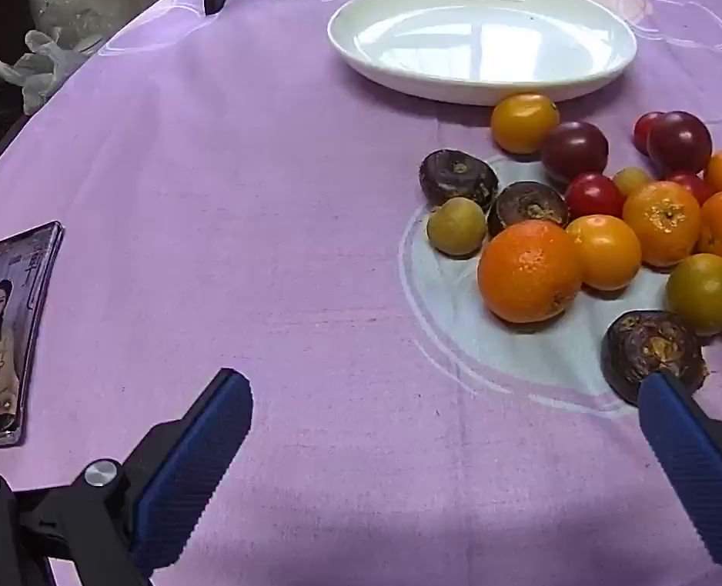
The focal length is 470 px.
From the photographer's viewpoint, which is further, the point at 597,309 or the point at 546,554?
the point at 597,309

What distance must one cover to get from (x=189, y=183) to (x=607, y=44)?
1.157 feet

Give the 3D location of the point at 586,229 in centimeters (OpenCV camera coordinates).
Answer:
(10.0, -2.8, 19.4)

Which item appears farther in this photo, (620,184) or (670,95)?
(670,95)

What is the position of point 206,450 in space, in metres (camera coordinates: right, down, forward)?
(-0.034, 0.034, 0.094)

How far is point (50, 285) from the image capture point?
0.257 metres

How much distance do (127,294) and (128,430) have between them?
0.265ft

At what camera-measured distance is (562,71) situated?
1.048 ft

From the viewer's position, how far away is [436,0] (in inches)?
15.94

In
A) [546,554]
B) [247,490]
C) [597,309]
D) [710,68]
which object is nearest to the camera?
[546,554]

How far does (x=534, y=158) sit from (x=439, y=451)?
18.7 centimetres

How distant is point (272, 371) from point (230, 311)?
42 mm

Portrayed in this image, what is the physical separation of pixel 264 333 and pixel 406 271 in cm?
7.5

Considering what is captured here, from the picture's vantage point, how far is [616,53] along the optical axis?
1.002 ft

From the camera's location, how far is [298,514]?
16.7cm

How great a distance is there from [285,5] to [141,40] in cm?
17.7

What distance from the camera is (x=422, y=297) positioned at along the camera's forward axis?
21.8cm

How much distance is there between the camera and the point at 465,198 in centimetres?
23.3

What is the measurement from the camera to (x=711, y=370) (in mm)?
170

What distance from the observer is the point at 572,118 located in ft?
0.948

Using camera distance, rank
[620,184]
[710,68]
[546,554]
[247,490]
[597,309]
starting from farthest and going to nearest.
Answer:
[710,68] > [620,184] > [597,309] > [247,490] > [546,554]

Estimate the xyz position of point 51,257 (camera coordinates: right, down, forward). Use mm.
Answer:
(-210, -17, 267)

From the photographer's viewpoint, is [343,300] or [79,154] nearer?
[343,300]
